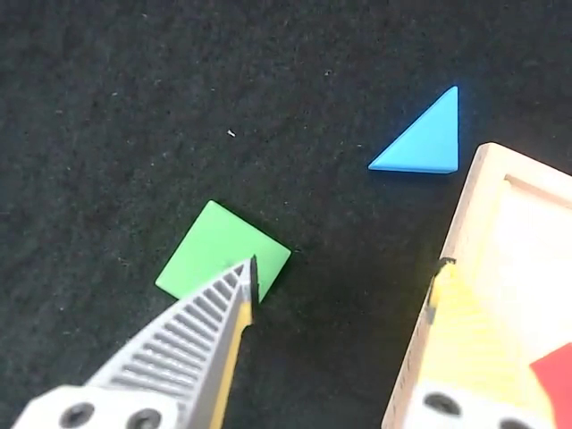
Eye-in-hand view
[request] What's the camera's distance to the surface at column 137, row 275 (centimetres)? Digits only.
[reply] 14.9
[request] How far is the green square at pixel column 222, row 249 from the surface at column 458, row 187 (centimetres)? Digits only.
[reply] 9.9
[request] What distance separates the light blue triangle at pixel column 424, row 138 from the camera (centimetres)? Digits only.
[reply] 16.0
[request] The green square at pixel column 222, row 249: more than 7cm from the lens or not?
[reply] yes
